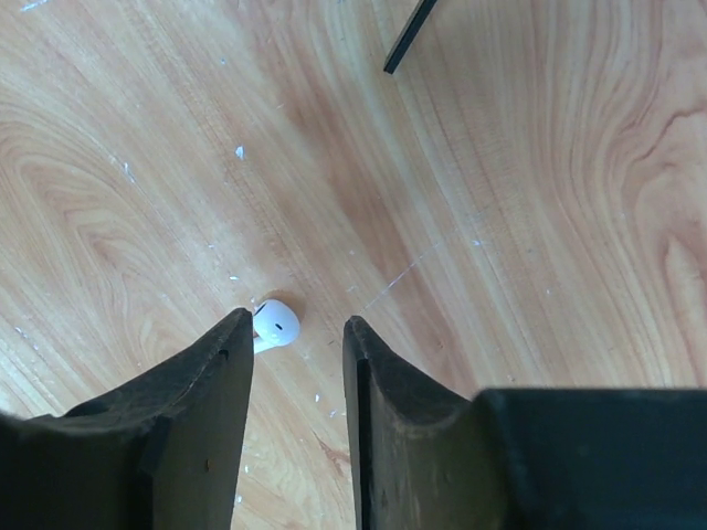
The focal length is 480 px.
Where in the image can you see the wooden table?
[559, 221]

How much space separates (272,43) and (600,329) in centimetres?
16.1

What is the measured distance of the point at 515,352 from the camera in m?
0.196

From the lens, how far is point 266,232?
0.555 ft

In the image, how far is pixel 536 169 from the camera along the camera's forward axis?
16.4cm

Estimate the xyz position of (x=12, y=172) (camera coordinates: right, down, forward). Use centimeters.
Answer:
(-11.9, -3.2, 15.5)

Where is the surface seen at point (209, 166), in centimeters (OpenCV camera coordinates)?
(-4.9, -3.4, 15.8)

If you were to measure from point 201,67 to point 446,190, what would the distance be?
0.090 metres

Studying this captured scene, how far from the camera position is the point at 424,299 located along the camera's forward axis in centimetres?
18.4

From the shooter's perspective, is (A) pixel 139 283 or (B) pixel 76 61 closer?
(B) pixel 76 61

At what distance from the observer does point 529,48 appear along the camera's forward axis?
0.484ft

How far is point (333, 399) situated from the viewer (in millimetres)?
203

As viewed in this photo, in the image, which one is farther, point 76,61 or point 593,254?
point 593,254

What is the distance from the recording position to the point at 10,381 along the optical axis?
193mm

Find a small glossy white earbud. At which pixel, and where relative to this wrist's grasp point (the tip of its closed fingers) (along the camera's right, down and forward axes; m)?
[278,320], offset (-0.011, 0.004, 0.034)

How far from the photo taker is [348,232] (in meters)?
0.171

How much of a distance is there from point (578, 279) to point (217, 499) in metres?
0.149

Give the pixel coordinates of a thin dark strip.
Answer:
(410, 35)

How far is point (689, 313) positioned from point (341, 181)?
0.144m

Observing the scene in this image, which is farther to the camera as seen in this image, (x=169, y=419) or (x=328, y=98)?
(x=328, y=98)
